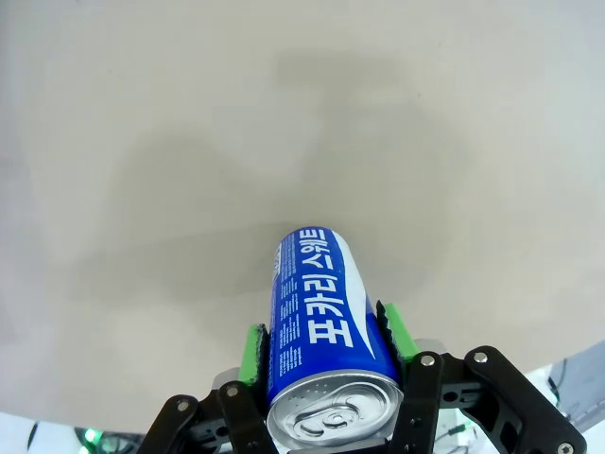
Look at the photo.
(1) the depth at the blue can near (317, 302)?
Solution: Approx. 12.6 cm.
(2) the depth at the surface at (326, 418)?
Solution: Approx. 9.9 cm.
(3) the depth at the surface at (386, 392)?
Solution: Approx. 9.8 cm.
